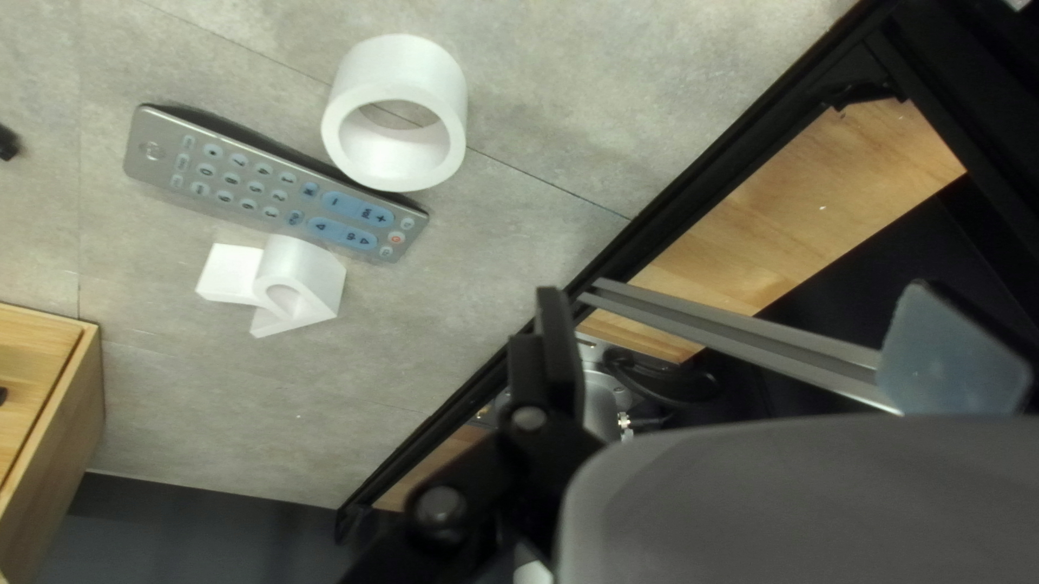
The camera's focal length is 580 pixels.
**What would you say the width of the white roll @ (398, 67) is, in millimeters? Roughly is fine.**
approximately 61 mm

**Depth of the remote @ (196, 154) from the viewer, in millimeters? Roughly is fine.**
approximately 289 mm

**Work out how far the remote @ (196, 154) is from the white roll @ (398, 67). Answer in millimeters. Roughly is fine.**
approximately 116 mm

